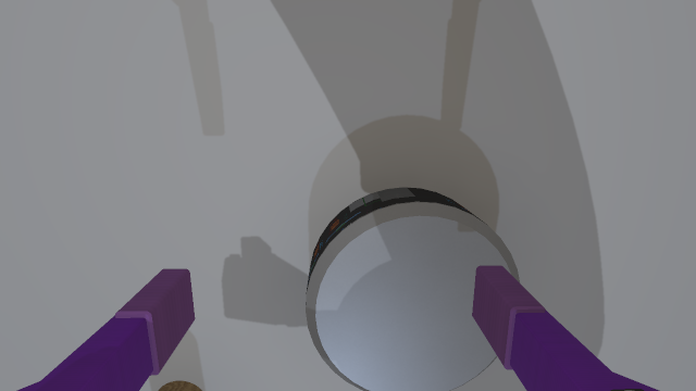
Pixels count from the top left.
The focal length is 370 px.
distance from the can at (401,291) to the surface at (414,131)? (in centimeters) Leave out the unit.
6.8
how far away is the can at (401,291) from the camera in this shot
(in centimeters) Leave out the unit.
14.1
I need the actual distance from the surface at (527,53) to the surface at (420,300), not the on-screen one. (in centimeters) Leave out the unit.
11.1
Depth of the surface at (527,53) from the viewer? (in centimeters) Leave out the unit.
15.7
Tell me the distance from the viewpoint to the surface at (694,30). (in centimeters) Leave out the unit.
15.8
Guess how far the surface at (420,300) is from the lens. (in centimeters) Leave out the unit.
14.2
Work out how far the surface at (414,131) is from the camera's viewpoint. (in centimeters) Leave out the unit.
16.2
